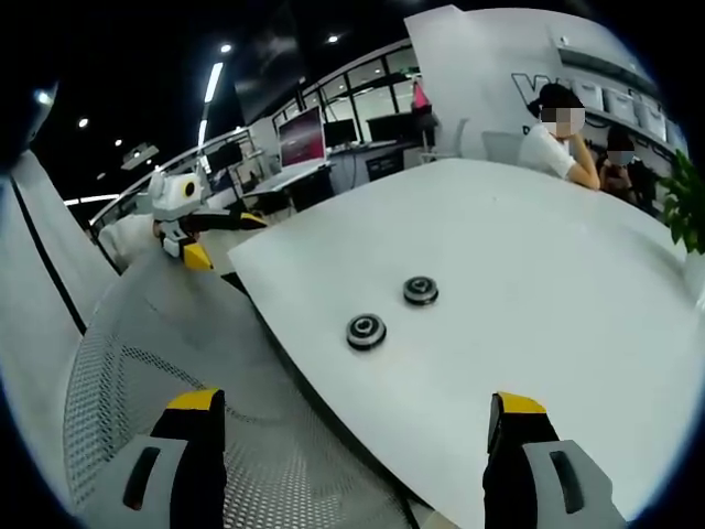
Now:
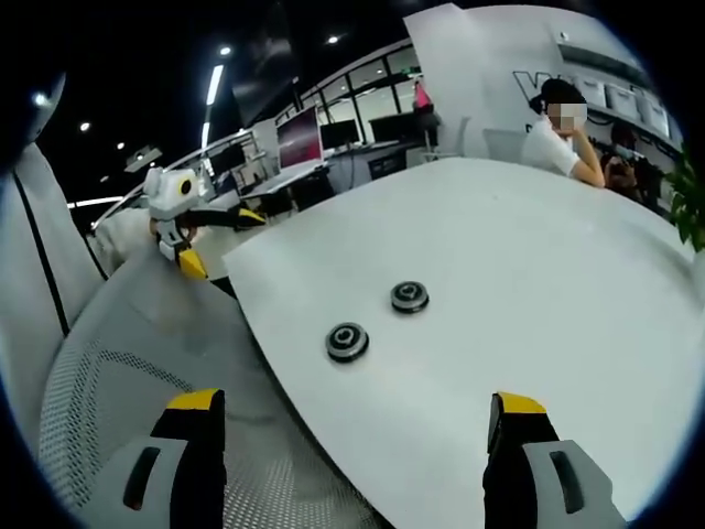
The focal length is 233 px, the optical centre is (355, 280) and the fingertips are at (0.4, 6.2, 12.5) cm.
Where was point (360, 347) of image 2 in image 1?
[378, 336]
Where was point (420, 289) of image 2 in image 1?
[430, 283]
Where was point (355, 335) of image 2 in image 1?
[374, 325]
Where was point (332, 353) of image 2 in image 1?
[352, 341]
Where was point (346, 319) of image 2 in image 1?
[364, 310]
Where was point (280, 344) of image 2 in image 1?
[298, 335]
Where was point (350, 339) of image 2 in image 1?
[370, 329]
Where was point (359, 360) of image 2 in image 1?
[377, 349]
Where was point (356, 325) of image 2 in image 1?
[374, 316]
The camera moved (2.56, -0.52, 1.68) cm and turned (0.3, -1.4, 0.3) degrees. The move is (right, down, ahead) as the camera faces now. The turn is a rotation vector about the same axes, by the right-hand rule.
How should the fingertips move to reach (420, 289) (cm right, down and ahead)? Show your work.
Same point in image 1: (430, 283)
Lens distortion: too large to triangulate
Estimated depth ≈ 25.5 cm
Right of the camera ≈ 7.3 cm
Down from the camera ≈ 1.0 cm
Offset = (right, down, depth) − fingertips = (7.3, 1.0, 25.5) − (0.4, 6.2, 12.5) = (6.9, -5.2, 13.0) cm
Between the fingers? no
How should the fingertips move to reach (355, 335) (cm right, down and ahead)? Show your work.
Same point in image 1: (374, 325)
Lens distortion: small
With the camera's turn undone = (374, 325) rotated by (-0.3, 1.4, -0.3) degrees = (380, 326)
Shift in x = 380 − 355 = 25 px
Pixels from centre = 380 − 355 = 25 px
Depth = (focal length × move right − pixels from centre × move ahead) ÷ shift = (233 × 2.56 − 25 × 1.68) ÷ 25 = (596.48 − 42) ÷ 25 = 554.48 ÷ 25 = 22.2 cm
Right of the camera ≈ 0.0 cm
Down from the camera ≈ 5.4 cm
Offset = (right, down, depth) − fingertips = (0.0, 5.4, 22.2) − (0.4, 6.2, 12.5) = (-0.4, -0.8, 9.7) cm
Between the fingers? no
